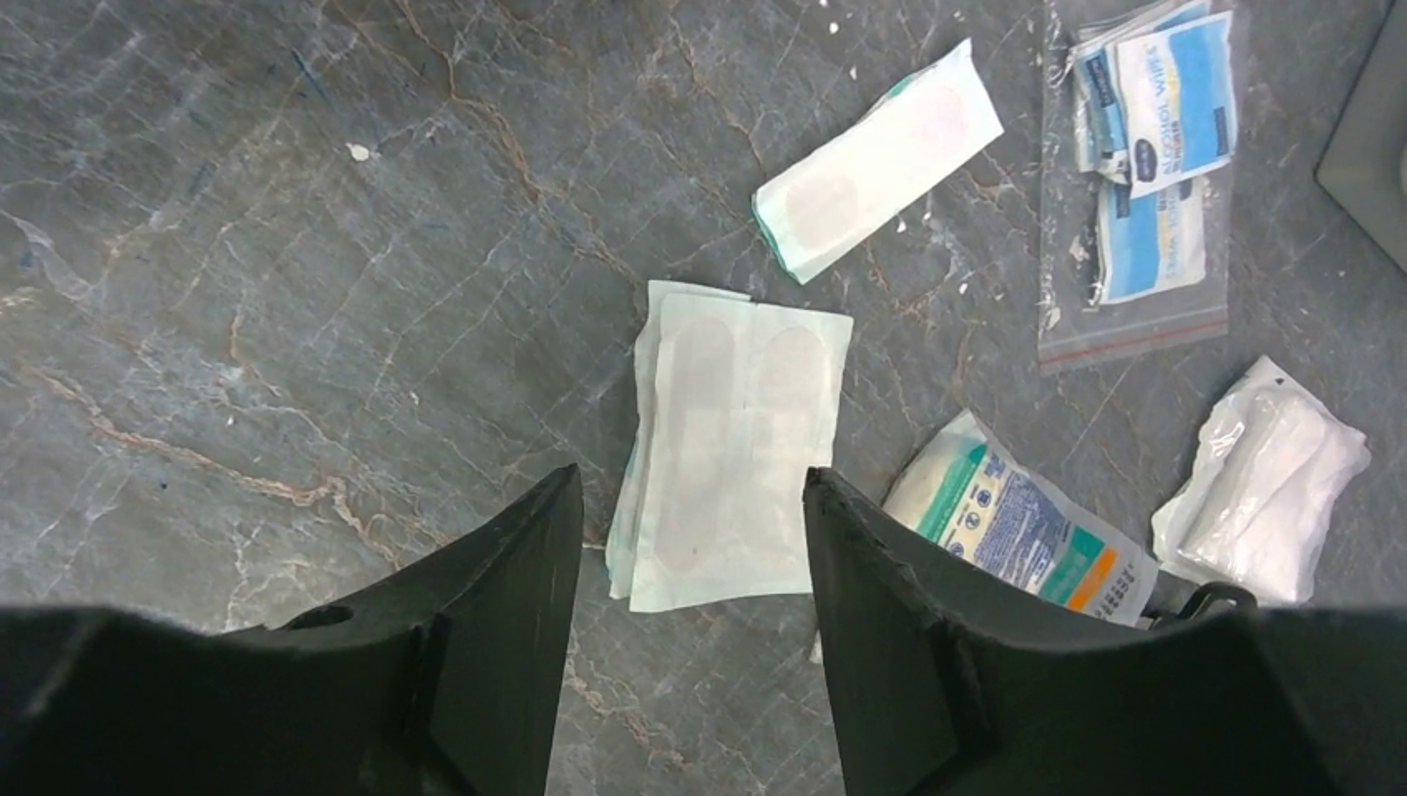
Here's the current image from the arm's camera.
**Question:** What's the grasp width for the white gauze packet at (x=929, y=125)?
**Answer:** approx. 3.0 cm

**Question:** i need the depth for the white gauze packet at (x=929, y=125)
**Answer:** approx. 21.3 cm

